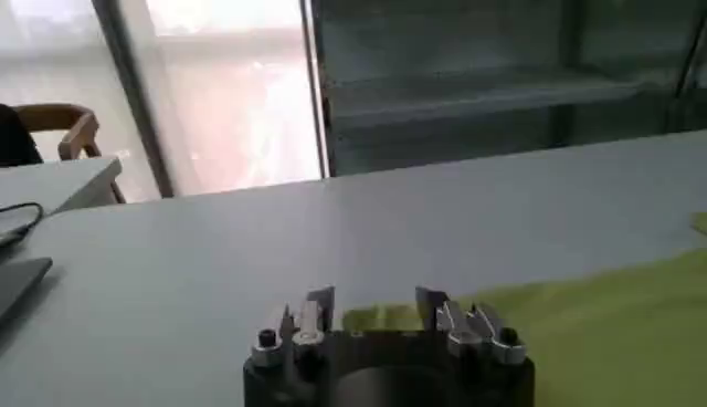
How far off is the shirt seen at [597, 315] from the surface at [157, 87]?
About 161 cm.

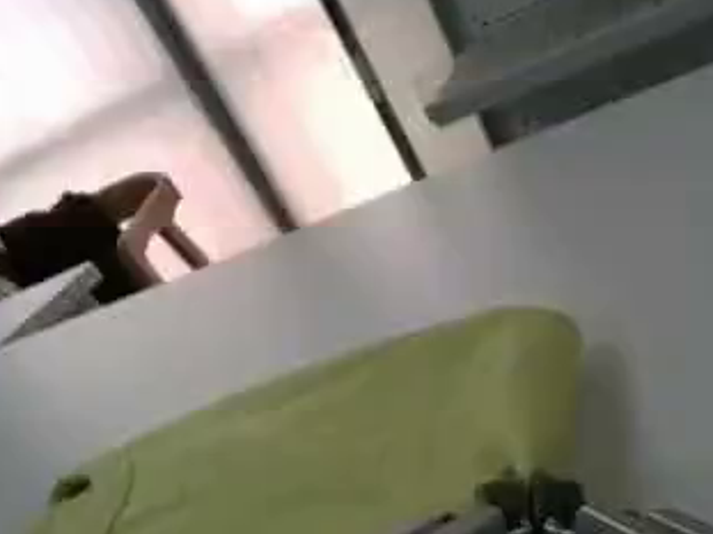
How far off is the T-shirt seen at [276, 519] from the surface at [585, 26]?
About 97 cm.

